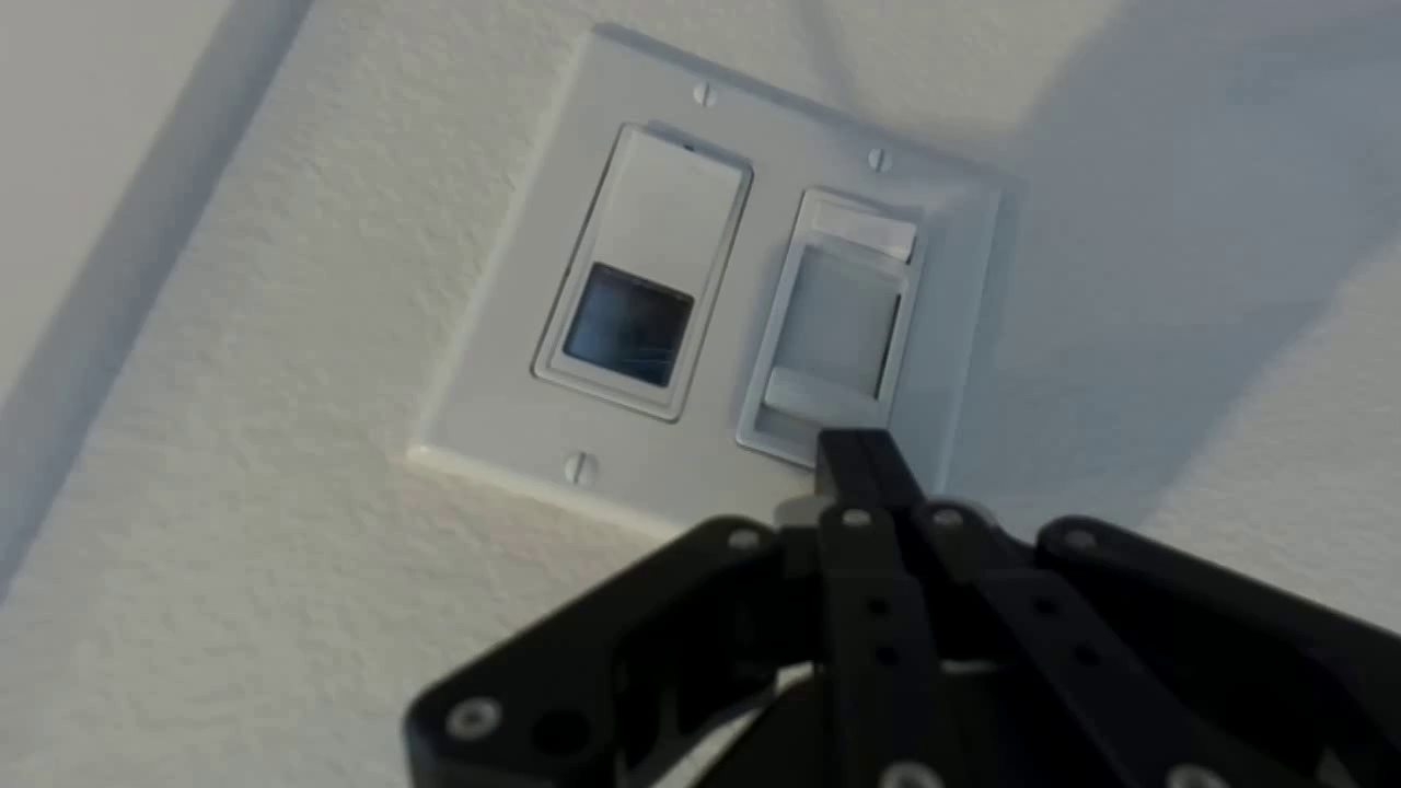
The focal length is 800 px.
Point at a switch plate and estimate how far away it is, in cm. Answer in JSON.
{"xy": [739, 319], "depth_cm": 18.4}
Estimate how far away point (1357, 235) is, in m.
0.239
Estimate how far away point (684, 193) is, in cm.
19.0
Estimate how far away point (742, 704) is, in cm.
11.9
